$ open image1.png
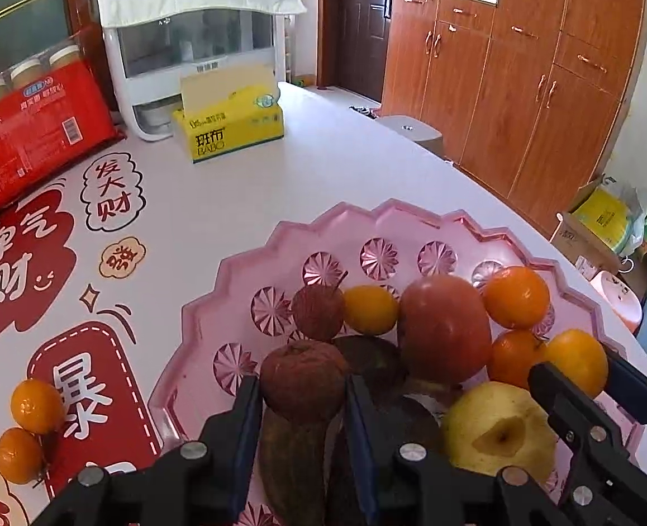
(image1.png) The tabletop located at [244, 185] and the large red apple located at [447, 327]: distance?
~27.9 cm.
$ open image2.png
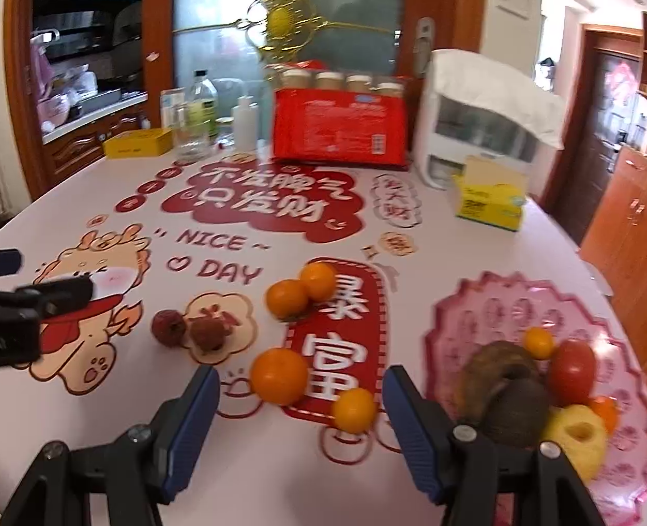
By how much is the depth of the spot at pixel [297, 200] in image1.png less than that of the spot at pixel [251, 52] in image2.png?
31.5 cm.
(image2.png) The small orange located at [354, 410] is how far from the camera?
~20.3 cm.
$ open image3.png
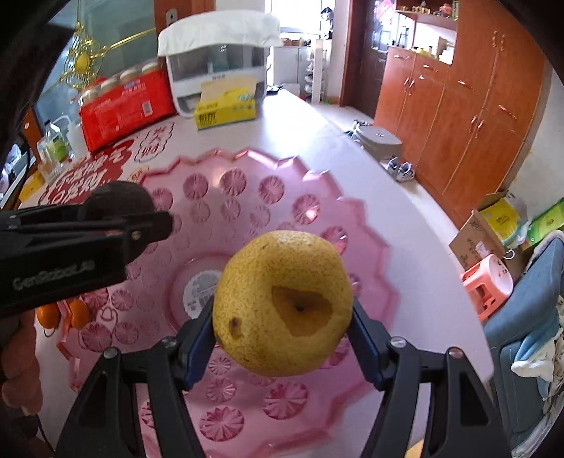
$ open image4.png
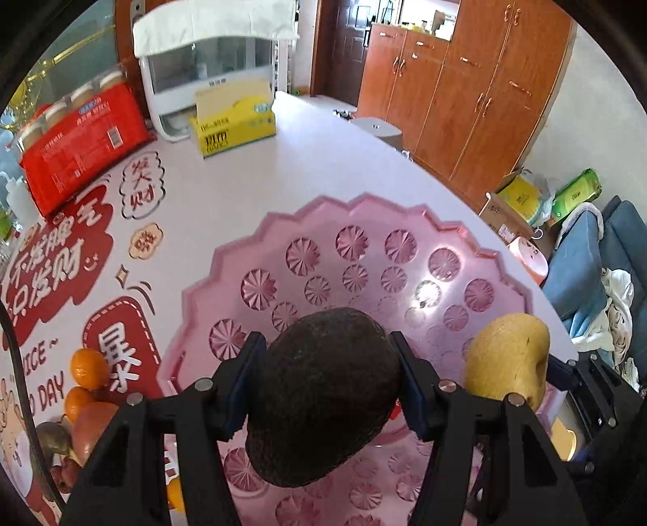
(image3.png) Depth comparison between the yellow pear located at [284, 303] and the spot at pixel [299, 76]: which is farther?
The spot at pixel [299, 76].
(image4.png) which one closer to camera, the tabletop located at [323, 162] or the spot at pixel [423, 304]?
The spot at pixel [423, 304].
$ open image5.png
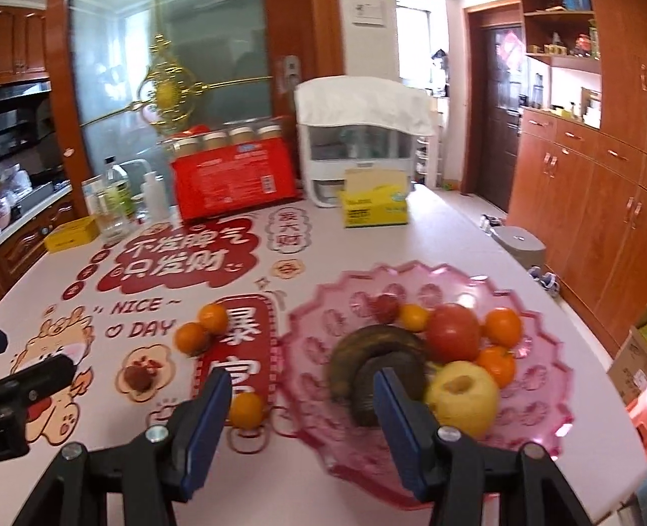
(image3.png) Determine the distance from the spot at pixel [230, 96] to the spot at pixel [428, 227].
~45.4 cm.
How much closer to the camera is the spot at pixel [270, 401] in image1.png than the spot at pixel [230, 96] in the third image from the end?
27.8 cm.
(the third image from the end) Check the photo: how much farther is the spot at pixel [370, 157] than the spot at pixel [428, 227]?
~9.4 cm.
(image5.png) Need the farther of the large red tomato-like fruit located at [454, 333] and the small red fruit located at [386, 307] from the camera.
The small red fruit.
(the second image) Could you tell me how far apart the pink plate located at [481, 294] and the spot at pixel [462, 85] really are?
~41.4 cm.
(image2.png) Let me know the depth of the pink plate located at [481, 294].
~26.8 cm.
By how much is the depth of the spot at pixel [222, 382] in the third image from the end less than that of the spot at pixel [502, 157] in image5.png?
245.8 cm.
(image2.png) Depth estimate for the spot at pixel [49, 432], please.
~15.9 cm.
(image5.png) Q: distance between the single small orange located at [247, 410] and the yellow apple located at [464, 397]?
~18.4 cm.
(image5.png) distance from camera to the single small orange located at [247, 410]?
~24.0 cm.
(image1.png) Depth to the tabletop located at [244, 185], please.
~37.2 cm.
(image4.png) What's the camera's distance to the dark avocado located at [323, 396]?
~7.8 cm.
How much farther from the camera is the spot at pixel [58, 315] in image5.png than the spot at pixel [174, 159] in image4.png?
5.5 cm.
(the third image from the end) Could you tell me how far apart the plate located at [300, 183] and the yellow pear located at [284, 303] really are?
~14.2 cm.
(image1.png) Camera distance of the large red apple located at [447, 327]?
~17.6 cm.
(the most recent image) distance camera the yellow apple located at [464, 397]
~20.4 cm.
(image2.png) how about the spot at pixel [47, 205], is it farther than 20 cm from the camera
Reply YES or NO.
YES.
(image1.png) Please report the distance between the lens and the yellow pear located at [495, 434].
~13.8 cm.
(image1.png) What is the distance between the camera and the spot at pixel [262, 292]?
~19.7 cm.
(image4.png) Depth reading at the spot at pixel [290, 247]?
~18.5 cm.
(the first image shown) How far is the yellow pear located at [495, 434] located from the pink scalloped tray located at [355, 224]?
~15.6 cm.
